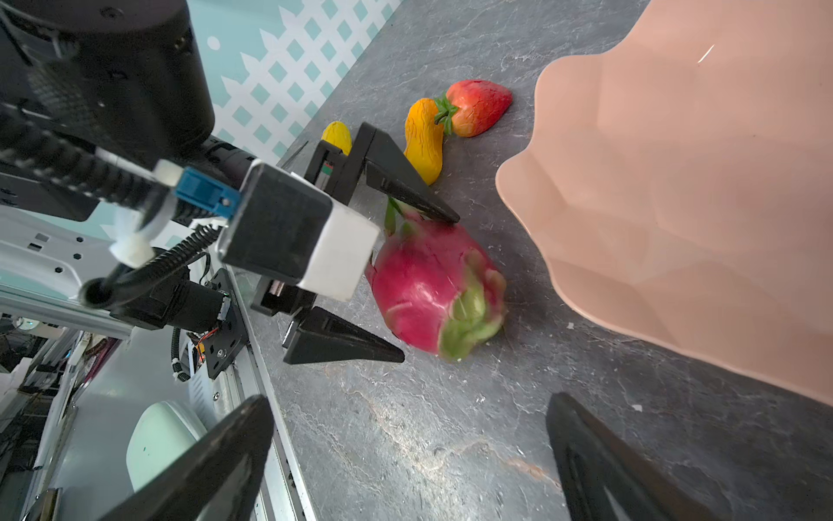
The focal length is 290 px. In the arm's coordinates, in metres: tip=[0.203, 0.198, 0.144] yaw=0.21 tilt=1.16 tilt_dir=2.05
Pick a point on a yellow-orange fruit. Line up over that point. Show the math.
Yellow-orange fruit: pixel (423, 140)
Where the gripper would land: (513, 440)
Error right in the image: about -0.032 m
Error up in the image: about 0.267 m
Image right, in the arm's axes = (cos(yaw), sin(yaw)) = (cos(0.21), sin(0.21)) = (0.978, 0.208)
Image up, in the arm's axes = (-sin(yaw), cos(yaw)) = (-0.208, 0.978)
Move = error right * image right + error up * image up = -0.032 * (0.978, 0.208) + 0.267 * (-0.208, 0.978) = (-0.087, 0.254) m
New position = tip + move = (0.203, 0.198) + (-0.087, 0.254) = (0.116, 0.452) m
Distance to move = sqrt((-0.087)^2 + 0.254^2) = 0.268 m
Lined up to begin with (within 0.02 m)? 0.268 >= 0.02, so no
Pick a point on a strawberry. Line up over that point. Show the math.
Strawberry: pixel (480, 105)
Where the gripper would land: (513, 440)
Error right in the image: about 0.033 m (as if seen from straight overhead; perspective puts the point's pixel left of the landing spot)
Error up in the image: about 0.276 m
Image right, in the arm's axes = (cos(yaw), sin(yaw)) = (cos(0.21), sin(0.21)) = (0.978, 0.208)
Image up, in the arm's axes = (-sin(yaw), cos(yaw)) = (-0.208, 0.978)
Move = error right * image right + error up * image up = 0.033 * (0.978, 0.208) + 0.276 * (-0.208, 0.978) = (-0.025, 0.277) m
New position = tip + move = (0.203, 0.198) + (-0.025, 0.277) = (0.178, 0.475) m
Distance to move = sqrt((-0.025)^2 + 0.277^2) = 0.278 m
Lined up to begin with (within 0.02 m)? 0.278 >= 0.02, so no
